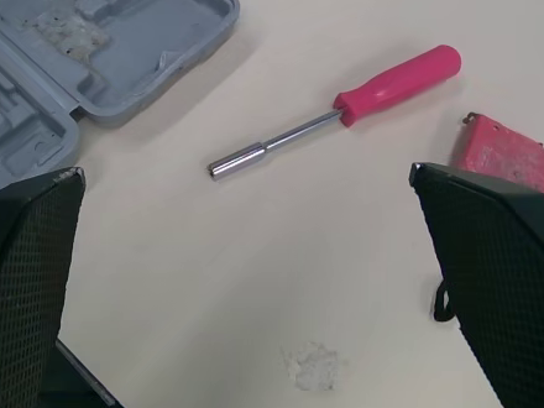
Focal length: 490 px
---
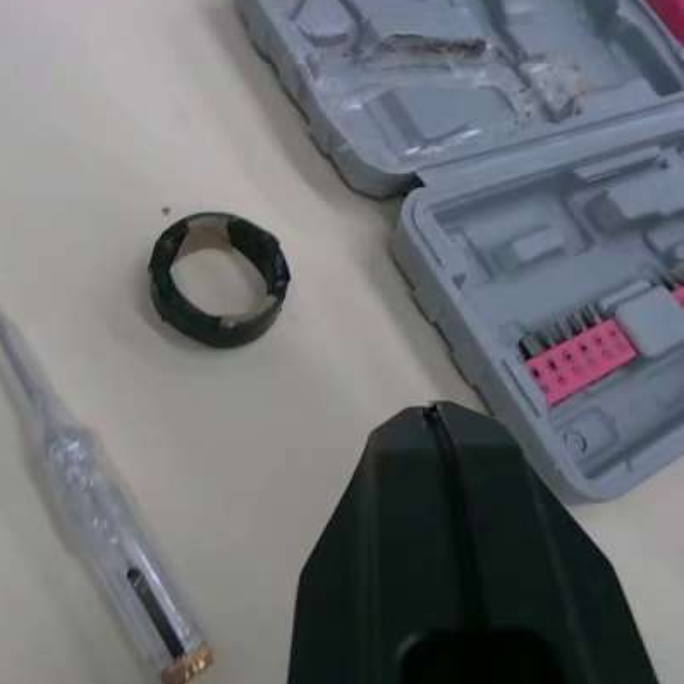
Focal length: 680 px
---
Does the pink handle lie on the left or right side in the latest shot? right
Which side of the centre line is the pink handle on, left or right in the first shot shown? right
